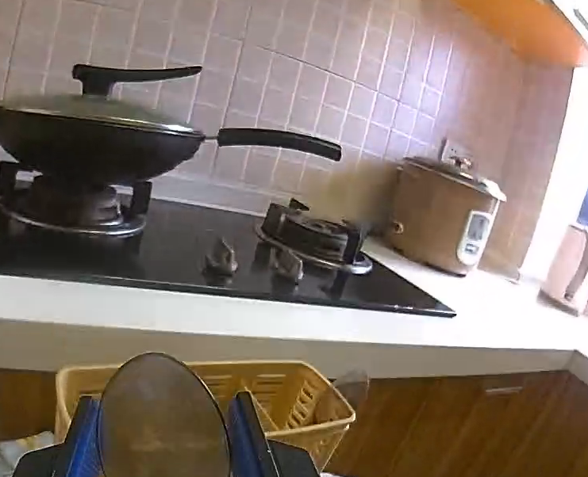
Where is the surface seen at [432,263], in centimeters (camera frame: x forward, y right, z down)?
(113.2, 33.1, 5.2)

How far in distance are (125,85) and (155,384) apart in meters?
0.882

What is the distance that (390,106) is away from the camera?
3.983 feet

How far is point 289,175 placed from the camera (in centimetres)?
113.2

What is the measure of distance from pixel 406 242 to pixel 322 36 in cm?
51.4

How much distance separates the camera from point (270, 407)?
35.7 centimetres

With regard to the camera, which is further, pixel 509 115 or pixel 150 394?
pixel 509 115

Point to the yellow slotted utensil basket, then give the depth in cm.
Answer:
[316,400], 34.2 cm

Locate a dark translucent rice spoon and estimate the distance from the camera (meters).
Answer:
(166, 455), 0.111 meters

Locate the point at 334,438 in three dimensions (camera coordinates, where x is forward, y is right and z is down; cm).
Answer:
(30.5, 3.2, 13.0)

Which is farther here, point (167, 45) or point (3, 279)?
point (167, 45)

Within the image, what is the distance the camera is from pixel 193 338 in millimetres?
431

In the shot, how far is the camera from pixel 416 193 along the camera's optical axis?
1.142 meters

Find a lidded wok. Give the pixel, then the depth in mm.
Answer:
(89, 129), 504 mm

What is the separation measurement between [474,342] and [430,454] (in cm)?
24.0

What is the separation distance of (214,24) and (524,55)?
105.4 cm

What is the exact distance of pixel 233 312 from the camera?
0.506 m

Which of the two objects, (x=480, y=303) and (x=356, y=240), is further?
(x=480, y=303)

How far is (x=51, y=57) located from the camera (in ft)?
2.598

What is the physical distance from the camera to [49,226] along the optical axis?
21.66 inches

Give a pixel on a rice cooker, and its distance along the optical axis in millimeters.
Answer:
(445, 218), 1100 millimeters
